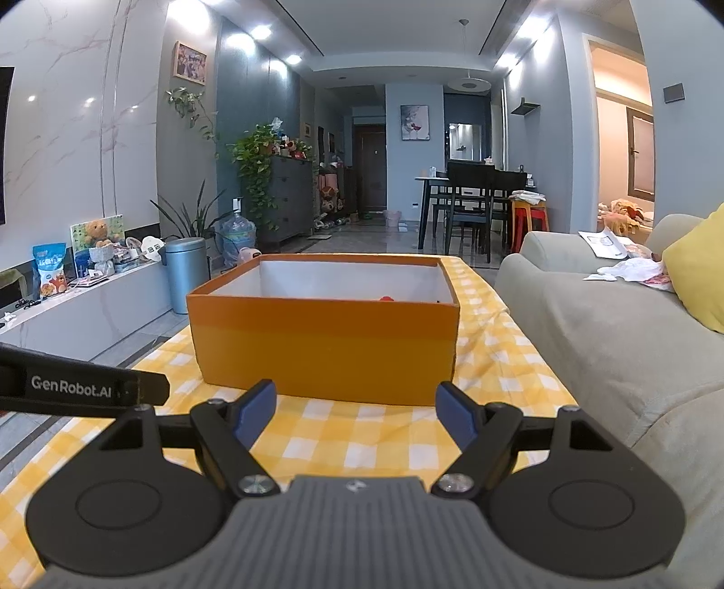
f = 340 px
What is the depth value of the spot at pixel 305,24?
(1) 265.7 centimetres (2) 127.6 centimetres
1
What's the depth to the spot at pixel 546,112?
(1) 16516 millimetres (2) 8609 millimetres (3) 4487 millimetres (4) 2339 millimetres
4
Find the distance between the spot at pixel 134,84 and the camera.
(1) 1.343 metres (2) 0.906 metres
1
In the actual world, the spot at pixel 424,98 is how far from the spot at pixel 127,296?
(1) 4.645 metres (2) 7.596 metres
1
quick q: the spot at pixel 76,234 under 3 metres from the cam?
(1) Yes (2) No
1
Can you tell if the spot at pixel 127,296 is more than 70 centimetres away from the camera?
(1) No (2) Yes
2
